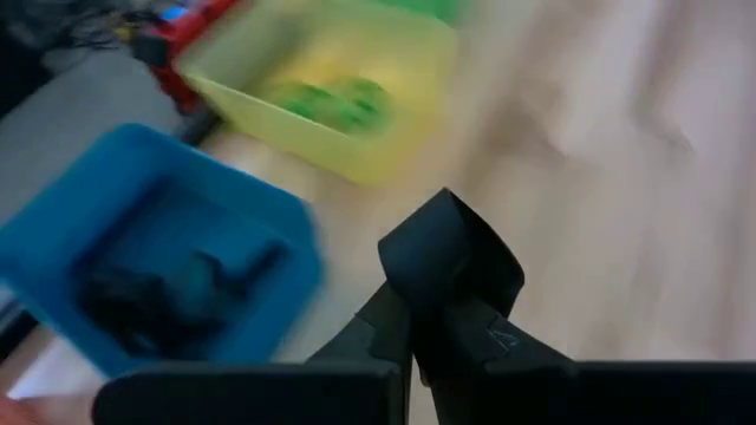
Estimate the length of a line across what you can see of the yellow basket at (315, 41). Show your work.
Actual size ≈ 19.7 cm
Edge pixels: (221, 23), (435, 117)
Size in pixels = √((435 − 221)² + (117 − 23)²) = 234 px
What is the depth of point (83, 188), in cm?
26.6
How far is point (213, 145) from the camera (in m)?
0.34
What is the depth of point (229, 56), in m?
0.33
